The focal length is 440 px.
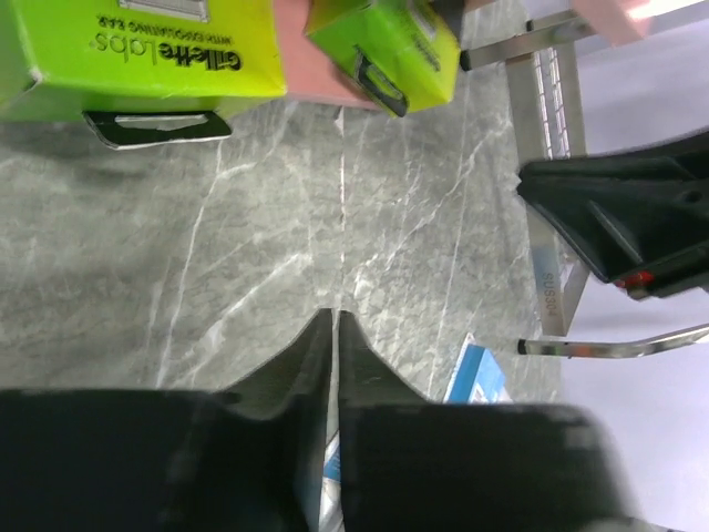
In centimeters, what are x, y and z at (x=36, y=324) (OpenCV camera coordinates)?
(-13.9, 2.4, 18.8)

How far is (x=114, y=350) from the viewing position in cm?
21.3

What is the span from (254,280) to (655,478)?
0.85m

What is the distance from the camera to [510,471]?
31 millimetres

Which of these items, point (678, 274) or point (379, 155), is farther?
point (379, 155)

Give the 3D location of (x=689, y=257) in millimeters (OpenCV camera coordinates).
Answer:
(177, -6, 226)

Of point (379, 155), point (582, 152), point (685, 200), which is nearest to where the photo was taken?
point (685, 200)

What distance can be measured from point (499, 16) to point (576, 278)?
39.0 cm

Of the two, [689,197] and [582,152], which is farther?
[582,152]

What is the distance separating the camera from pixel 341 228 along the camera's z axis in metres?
0.34

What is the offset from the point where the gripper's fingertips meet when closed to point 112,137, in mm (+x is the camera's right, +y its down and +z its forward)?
(-79, -64, 2)

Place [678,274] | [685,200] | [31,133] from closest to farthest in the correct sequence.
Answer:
[31,133]
[685,200]
[678,274]

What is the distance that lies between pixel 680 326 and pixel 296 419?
87.4cm

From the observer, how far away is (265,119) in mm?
284

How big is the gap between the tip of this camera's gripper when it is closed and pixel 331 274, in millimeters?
183

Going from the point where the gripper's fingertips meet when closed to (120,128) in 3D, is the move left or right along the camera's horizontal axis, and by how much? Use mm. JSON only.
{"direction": "left", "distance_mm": 78}

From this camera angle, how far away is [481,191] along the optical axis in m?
0.54

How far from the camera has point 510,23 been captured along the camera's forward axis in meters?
0.62

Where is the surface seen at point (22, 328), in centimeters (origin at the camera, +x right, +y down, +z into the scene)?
(-14.2, 2.6, 18.4)

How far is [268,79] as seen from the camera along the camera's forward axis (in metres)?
0.18

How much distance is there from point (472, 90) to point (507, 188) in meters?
0.15

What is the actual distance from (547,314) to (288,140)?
0.44 m

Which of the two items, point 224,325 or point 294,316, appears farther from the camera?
point 294,316

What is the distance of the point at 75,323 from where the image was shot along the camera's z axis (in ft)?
0.66

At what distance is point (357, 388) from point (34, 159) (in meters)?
0.19

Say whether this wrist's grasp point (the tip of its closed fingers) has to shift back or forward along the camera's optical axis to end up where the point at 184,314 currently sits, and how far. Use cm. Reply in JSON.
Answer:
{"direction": "forward", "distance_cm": 9.2}

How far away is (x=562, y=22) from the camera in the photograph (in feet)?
1.40
